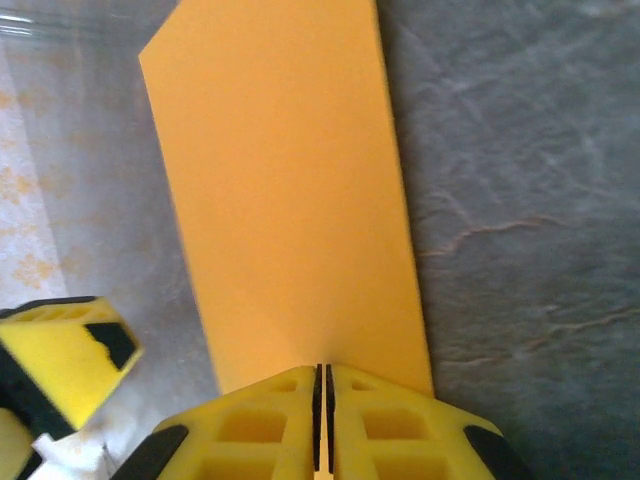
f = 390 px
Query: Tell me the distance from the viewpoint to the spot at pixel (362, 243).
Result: ~8.0 centimetres.
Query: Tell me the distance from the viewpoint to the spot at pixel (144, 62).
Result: ~15.6 centimetres.
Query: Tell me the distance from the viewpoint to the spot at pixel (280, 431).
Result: ~7.3 centimetres.
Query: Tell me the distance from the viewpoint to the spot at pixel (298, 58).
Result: ~8.4 centimetres.
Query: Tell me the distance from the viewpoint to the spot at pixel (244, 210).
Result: ~11.6 centimetres.
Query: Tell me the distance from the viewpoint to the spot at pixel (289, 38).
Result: ~8.5 centimetres.
